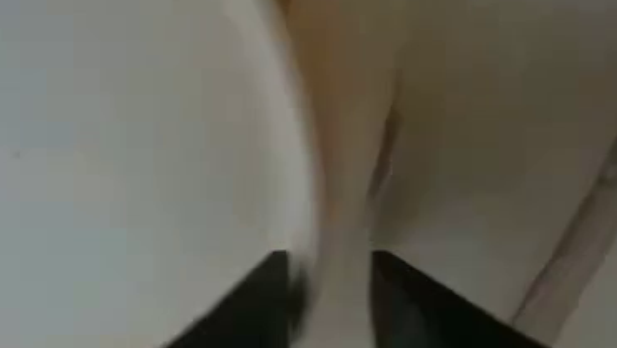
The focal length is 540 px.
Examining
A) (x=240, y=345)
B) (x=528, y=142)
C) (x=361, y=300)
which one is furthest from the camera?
(x=361, y=300)

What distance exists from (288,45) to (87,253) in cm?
7.4

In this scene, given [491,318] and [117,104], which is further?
[117,104]

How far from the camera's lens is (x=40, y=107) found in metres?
0.115

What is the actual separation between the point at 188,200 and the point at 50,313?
5.6 centimetres

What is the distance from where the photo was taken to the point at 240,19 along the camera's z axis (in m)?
0.100

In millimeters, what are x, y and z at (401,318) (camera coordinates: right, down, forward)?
(15, 23, 85)

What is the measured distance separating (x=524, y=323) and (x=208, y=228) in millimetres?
74

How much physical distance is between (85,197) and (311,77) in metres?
0.062

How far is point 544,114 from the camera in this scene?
0.323 feet

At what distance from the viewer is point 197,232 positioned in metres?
0.123

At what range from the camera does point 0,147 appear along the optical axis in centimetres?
12.2

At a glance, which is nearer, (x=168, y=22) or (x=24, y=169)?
(x=168, y=22)

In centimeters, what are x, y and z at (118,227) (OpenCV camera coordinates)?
(-4.5, 1.3, 12.7)

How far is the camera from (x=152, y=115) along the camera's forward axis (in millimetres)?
112

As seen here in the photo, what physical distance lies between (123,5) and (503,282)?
9.6 cm

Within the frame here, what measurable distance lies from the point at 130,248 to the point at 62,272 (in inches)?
0.87

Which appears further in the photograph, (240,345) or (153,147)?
(153,147)

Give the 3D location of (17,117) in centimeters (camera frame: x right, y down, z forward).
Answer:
(-6.5, -1.3, 11.7)

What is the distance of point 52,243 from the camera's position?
0.433 feet

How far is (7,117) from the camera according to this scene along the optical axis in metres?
0.118

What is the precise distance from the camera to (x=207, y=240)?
123 millimetres

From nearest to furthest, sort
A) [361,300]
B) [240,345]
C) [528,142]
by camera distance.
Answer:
[240,345] < [528,142] < [361,300]
